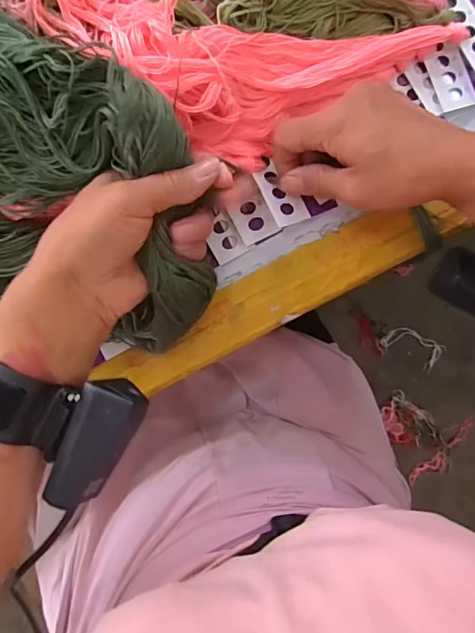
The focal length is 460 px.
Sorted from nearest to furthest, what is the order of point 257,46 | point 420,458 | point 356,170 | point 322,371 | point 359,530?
point 359,530 → point 356,170 → point 257,46 → point 322,371 → point 420,458

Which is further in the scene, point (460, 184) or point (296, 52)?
point (296, 52)

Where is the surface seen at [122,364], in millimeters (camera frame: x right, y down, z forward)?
(-85, 35, 354)

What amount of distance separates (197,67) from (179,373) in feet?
0.696

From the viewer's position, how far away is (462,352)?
1010 millimetres

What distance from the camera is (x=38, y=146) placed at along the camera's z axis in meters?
0.271

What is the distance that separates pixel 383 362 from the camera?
101.9 cm

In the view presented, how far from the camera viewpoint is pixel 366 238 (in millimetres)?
342

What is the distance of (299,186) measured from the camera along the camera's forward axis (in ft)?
1.031

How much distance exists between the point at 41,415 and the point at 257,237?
18.6cm

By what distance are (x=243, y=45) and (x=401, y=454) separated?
92.9cm

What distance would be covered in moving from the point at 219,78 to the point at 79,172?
0.349ft

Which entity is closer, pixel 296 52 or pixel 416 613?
pixel 416 613

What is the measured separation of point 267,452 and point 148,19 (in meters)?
0.325

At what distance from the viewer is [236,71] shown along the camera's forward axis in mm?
292

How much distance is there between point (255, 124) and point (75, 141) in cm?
12.1

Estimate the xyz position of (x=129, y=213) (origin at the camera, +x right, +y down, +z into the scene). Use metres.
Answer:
(-0.059, -0.058, 0.256)

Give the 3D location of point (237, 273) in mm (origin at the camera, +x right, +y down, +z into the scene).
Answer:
(1, -34, 349)

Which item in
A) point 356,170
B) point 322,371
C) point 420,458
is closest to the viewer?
point 356,170

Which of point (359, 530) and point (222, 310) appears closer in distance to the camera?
point (359, 530)

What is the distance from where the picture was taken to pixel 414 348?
1005 millimetres

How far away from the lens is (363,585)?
0.211 meters

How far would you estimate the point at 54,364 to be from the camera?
0.263m
